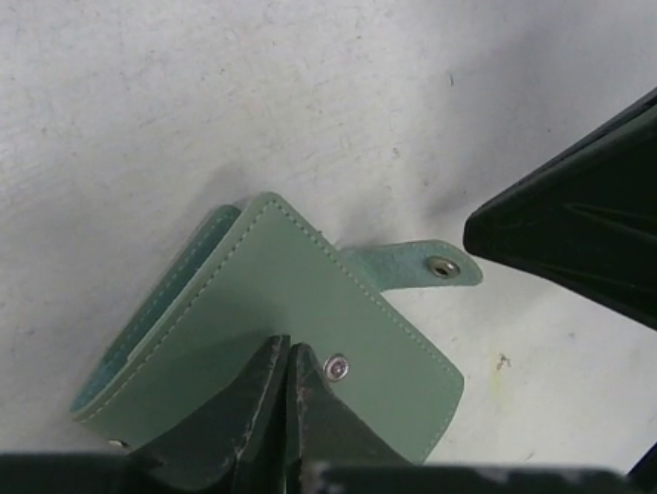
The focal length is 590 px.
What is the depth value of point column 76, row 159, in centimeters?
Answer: 15.2 cm
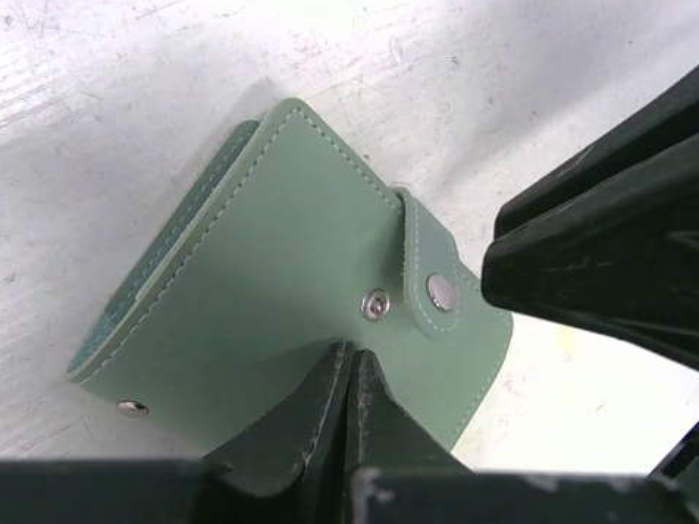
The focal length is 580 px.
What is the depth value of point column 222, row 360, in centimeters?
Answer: 13.3 cm
